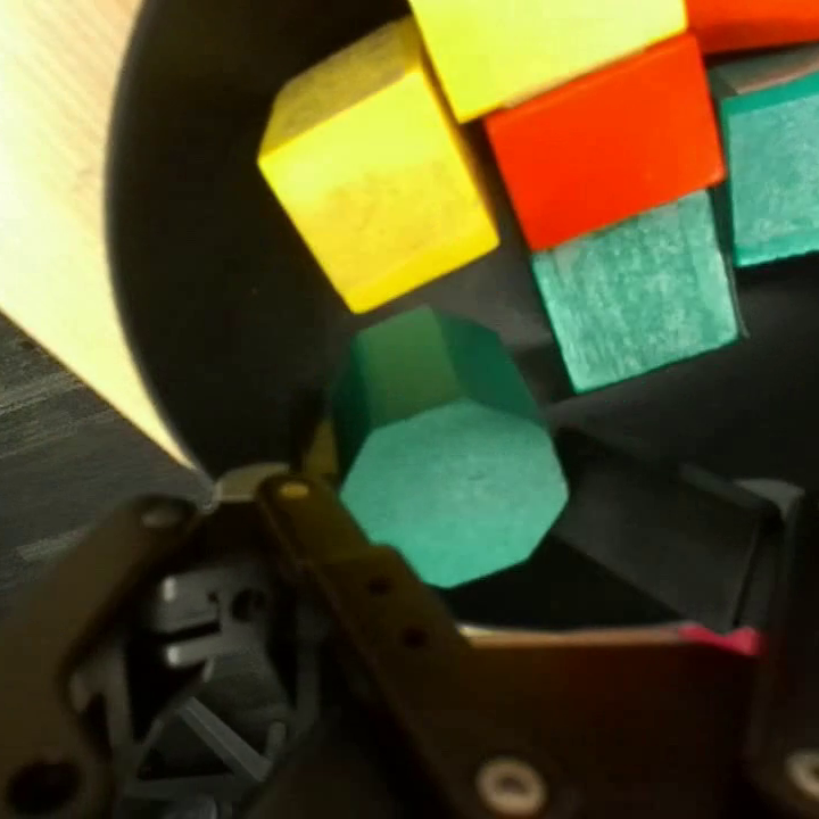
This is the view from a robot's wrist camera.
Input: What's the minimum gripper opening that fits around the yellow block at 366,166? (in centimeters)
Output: 3.3
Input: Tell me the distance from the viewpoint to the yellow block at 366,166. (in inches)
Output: 5.7
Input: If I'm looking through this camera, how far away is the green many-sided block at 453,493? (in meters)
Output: 0.146
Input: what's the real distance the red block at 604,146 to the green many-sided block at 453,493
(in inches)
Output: 2.6
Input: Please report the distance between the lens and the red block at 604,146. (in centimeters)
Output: 14.4
